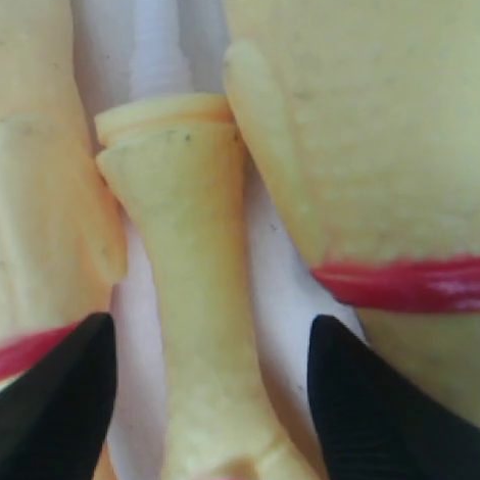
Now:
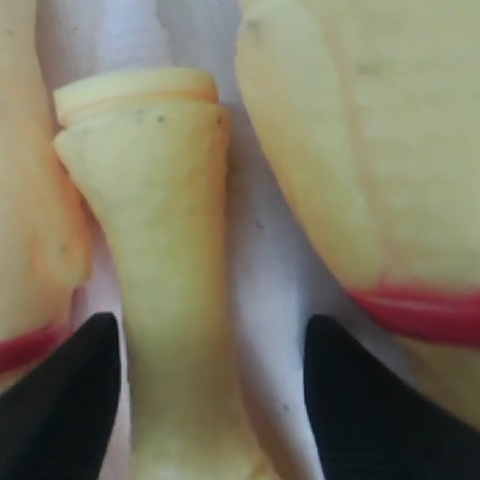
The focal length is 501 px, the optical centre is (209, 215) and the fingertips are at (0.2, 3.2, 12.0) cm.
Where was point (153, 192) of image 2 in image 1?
[181, 200]
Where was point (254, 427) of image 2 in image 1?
[273, 404]
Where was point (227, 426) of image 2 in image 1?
[248, 402]
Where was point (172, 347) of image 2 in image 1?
[200, 333]
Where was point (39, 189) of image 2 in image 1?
[84, 199]
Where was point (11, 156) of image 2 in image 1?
[62, 172]
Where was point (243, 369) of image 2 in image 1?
[263, 353]
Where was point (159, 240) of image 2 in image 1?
[187, 241]
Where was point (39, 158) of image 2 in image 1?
[83, 173]
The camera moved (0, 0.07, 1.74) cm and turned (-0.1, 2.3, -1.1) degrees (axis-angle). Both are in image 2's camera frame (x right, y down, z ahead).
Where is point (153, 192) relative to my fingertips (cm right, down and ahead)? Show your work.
Same point in image 1: (181, 200)
Lens distortion: small
Corrected for the turn = (181, 200) rotated by (0.1, -2.3, 1.1) degrees = (161, 198)
Disparity in x = 161 - 153 = 8 px, too small to triangulate
Depth ≈ 10.6 cm
Right of the camera = (x - centre x) * depth / focal length = (153 - 209) * 10.6 / 501 = -1.2 cm
Down from the camera = (y - centre y) * depth / focal length = (192 - 215) * 10.6 / 501 = -0.5 cm
From the fingertips = (right, down, depth) - fingertips = (-1.2, -0.5, 10.6) - (0.2, 3.2, 12.0) = (-1.4, -3.7, -1.4) cm
Would the fingertips close on that exact spot? no
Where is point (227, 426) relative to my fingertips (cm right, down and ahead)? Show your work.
Same point in image 1: (248, 402)
Lens distortion: small
Corrected for the turn = (248, 402) rotated by (0.1, -2.3, 1.1) degrees = (224, 401)
Disparity in y = 401 - 426 = -25 px
Pixels from centre = 401 - 215 = 186 px
Depth = (focal length * move down - pixels from centre * move ahead) / disparity = (501 * 0.07 - 186 * 1.74) / (-25) = (35.07 - 323.64) / (-25) = -288.57 / (-25) = 11.5 cm
Right of the camera = (x - centre x) * depth / focal length = (227 - 209) * 11.5 / 501 = 0.4 cm
Down from the camera = (y - centre y) * depth / focal length = (426 - 215) * 11.5 / 501 = 4.8 cm
From the fingertips = (right, down, depth) - fingertips = (0.4, 4.8, 11.5) - (0.2, 3.2, 12.0) = (0.2, 1.6, -0.5) cm
Would the fingertips close on that exact spot? maybe
